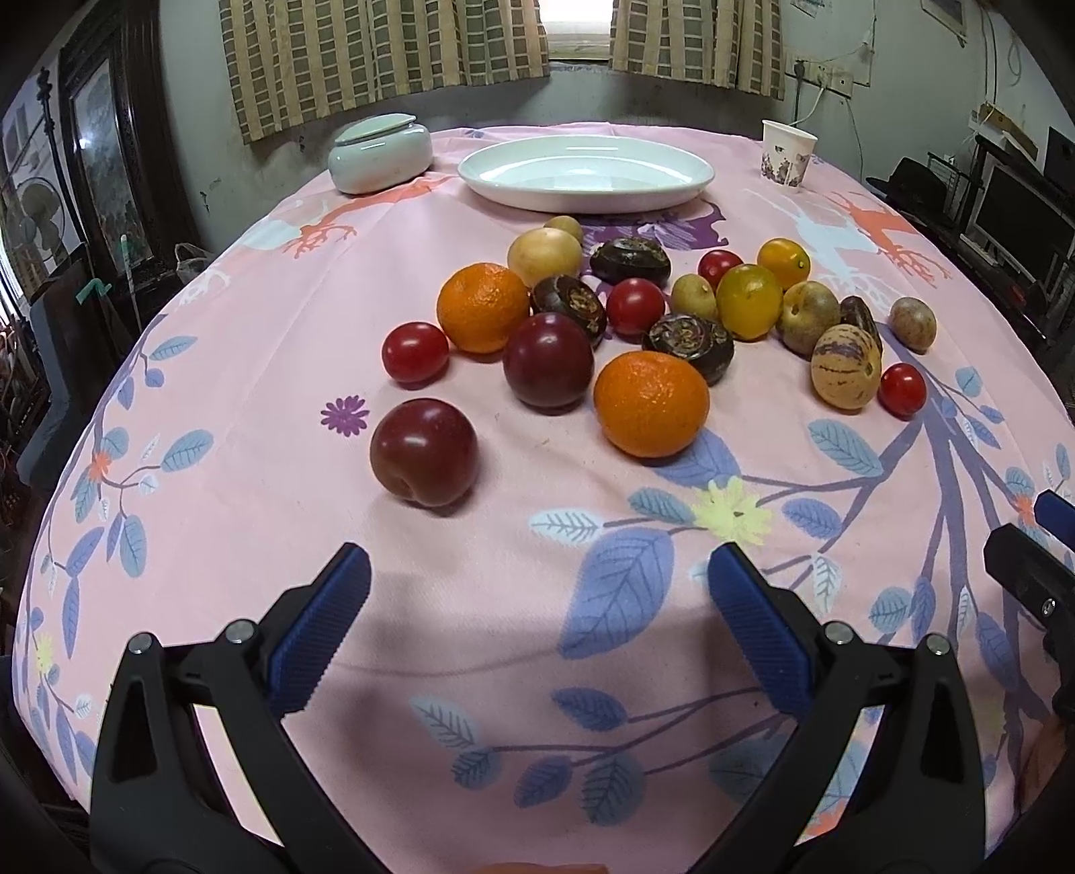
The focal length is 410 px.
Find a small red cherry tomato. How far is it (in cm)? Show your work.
Position in the image: (415, 352)
Endpoints: (384, 369), (447, 338)
Size in pixels = √((447 - 384)² + (369 - 338)²) = 70 px
Actual size ≈ 3.3 cm
Distance from the camera = focal length · actual size / size in pixels = 410 · 3.3 / 70 = 19.3 cm
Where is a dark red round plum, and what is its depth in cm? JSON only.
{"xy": [422, 452], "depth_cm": 13.3}
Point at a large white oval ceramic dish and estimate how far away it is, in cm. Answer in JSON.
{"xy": [584, 173], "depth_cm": 38.5}
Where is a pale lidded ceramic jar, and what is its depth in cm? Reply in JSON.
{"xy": [379, 153], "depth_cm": 38.4}
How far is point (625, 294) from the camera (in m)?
0.197
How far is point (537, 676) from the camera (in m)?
0.109
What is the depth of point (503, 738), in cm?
9.7
